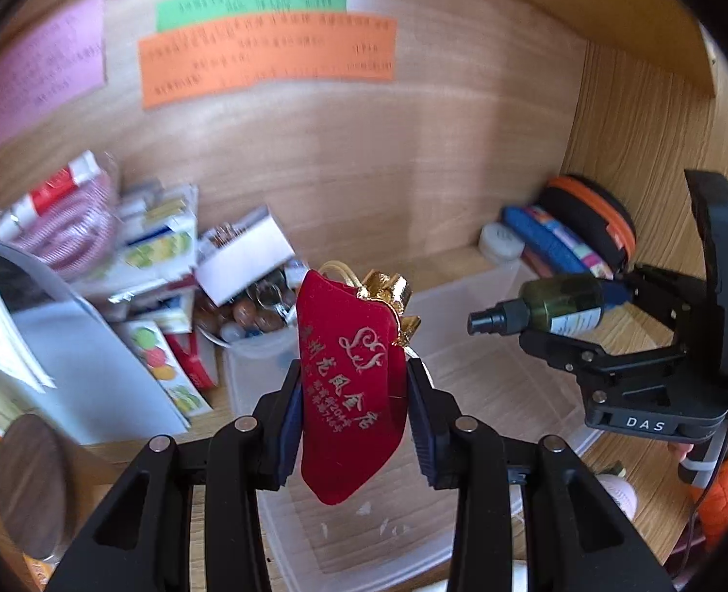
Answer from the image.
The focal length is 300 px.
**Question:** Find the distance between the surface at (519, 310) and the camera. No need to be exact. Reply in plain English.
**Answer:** The surface at (519, 310) appears at a camera distance of 15 cm.

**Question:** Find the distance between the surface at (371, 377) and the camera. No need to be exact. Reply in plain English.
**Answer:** The surface at (371, 377) appears at a camera distance of 9 cm.

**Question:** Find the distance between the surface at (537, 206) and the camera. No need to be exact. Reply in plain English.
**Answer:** The surface at (537, 206) appears at a camera distance of 38 cm.

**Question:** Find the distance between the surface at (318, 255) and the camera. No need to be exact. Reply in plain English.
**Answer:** The surface at (318, 255) appears at a camera distance of 31 cm.

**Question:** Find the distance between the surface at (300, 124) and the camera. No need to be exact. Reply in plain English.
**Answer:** The surface at (300, 124) appears at a camera distance of 21 cm.

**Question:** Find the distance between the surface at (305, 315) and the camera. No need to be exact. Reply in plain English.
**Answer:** The surface at (305, 315) appears at a camera distance of 10 cm.

